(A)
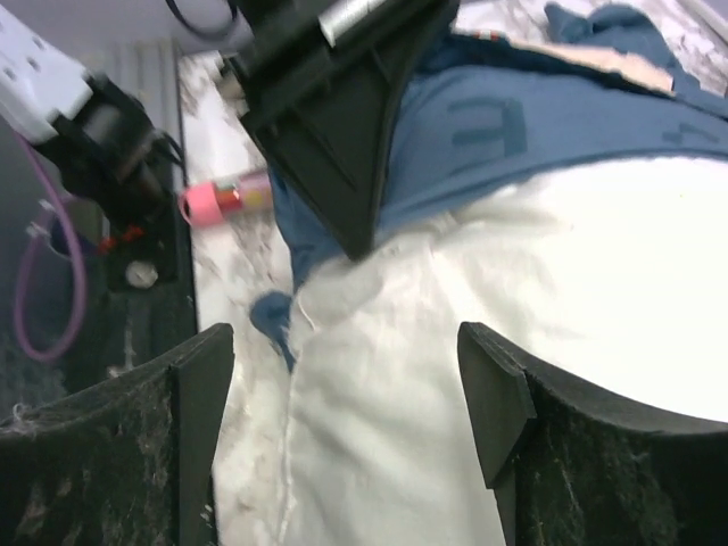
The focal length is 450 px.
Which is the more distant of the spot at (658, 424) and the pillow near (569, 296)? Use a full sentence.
For the spot at (658, 424) versus the pillow near (569, 296), the deeper object is the pillow near (569, 296).
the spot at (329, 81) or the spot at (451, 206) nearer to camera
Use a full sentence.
Of the spot at (329, 81) and the spot at (451, 206), the camera is closer to the spot at (329, 81).
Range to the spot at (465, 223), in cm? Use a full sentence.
In camera coordinates, the spot at (465, 223) has a depth of 22.1 cm.
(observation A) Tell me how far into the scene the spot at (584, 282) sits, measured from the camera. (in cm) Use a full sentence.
Seen from the camera, the spot at (584, 282) lies at a depth of 19.2 cm.
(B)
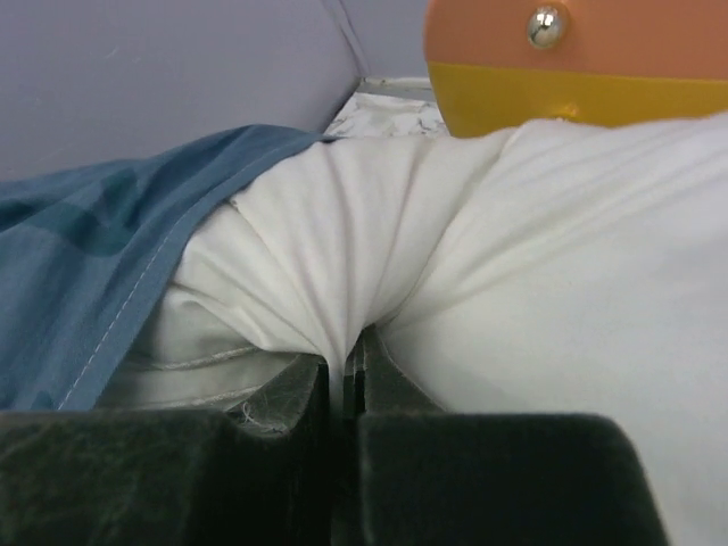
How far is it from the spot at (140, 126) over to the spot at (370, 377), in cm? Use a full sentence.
The direct distance between the spot at (140, 126) and the spot at (370, 377) works out to 53.7 cm.
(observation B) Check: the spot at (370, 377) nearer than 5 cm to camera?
No
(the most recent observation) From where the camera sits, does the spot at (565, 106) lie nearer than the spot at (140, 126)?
Yes
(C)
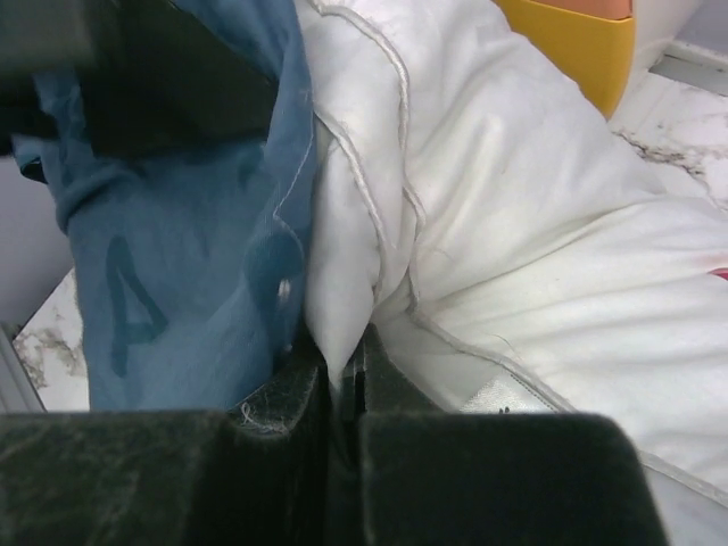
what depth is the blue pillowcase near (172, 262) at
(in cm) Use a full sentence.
The distance between the lens and the blue pillowcase near (172, 262) is 14.5 cm.
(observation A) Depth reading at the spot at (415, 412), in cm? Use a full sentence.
The spot at (415, 412) has a depth from the camera of 19.1 cm.
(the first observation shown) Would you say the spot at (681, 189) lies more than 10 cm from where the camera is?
Yes
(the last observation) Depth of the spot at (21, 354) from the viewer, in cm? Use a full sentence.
The photo places the spot at (21, 354) at a depth of 62.0 cm.
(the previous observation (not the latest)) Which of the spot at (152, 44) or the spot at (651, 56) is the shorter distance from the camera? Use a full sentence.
Between the spot at (152, 44) and the spot at (651, 56), the one closer to the camera is the spot at (651, 56).
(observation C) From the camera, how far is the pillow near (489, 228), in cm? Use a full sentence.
As far as I can tell, the pillow near (489, 228) is 16.4 cm from the camera.
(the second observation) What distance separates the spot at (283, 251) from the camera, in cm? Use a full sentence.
The spot at (283, 251) appears at a camera distance of 12.7 cm.
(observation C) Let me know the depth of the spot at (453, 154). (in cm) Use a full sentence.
The spot at (453, 154) lies at roughly 15.1 cm from the camera.
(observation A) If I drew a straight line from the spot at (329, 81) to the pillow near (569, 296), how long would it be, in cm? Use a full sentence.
Between the spot at (329, 81) and the pillow near (569, 296), the distance is 13.5 cm.
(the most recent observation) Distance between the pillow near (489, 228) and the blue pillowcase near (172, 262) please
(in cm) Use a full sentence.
The Euclidean distance from the pillow near (489, 228) to the blue pillowcase near (172, 262) measures 11.1 cm.
